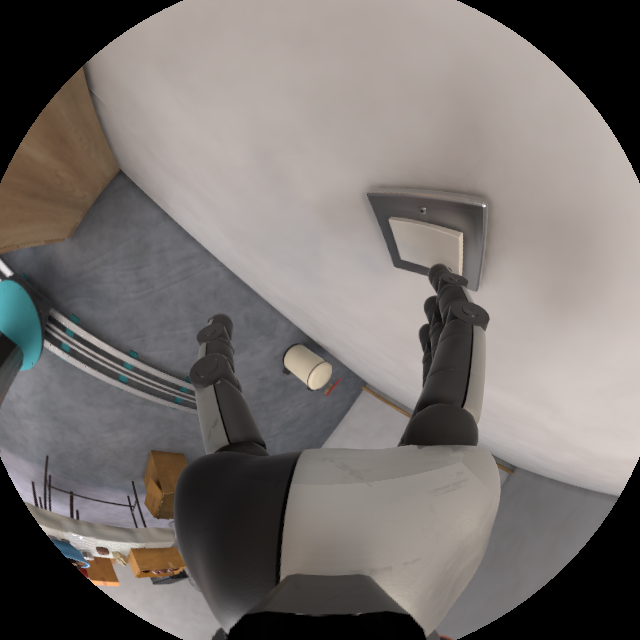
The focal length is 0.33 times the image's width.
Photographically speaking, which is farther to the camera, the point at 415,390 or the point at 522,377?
the point at 415,390

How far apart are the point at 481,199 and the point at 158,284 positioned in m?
1.275

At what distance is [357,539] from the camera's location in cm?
1.6

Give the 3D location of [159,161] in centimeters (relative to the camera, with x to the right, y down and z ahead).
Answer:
(-34.8, -34.3, 26.4)

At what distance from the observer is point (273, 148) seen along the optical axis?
0.459ft

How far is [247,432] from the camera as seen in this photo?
0.207ft

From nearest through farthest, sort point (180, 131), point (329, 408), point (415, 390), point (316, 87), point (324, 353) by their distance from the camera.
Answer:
point (316, 87), point (180, 131), point (415, 390), point (324, 353), point (329, 408)

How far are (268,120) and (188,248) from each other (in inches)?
43.68

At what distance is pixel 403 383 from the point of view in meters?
0.904

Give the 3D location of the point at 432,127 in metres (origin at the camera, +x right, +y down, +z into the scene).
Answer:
(0.058, -0.098, 0.063)

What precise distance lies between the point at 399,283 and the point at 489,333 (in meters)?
0.122

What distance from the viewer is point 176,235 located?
875 mm

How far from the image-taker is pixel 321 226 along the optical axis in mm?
223

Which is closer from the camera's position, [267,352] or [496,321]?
[496,321]

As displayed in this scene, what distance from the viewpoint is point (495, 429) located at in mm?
519

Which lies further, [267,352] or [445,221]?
[267,352]

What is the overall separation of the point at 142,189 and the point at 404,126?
47.19 inches

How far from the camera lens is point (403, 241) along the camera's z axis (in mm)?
146

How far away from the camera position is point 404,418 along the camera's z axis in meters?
2.718

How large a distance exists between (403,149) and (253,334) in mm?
1494

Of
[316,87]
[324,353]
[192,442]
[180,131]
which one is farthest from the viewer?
[324,353]

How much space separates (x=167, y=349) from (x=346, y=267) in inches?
49.54

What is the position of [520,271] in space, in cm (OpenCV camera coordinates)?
(14.1, -3.4, 9.6)
